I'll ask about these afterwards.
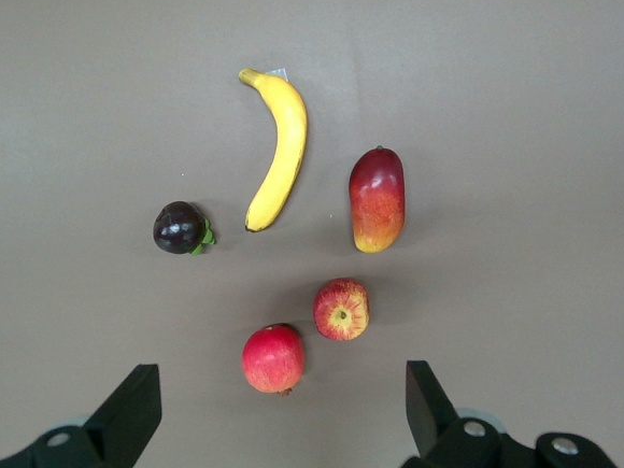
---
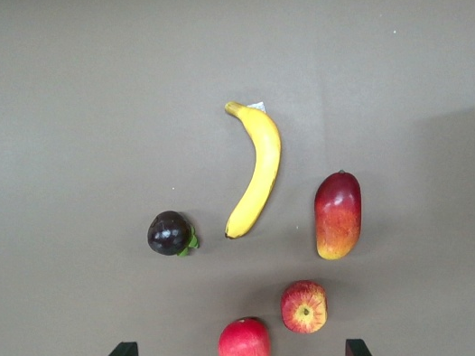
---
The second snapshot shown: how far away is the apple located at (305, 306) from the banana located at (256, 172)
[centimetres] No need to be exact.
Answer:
19
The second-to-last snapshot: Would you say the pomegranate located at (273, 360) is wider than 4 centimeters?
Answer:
yes
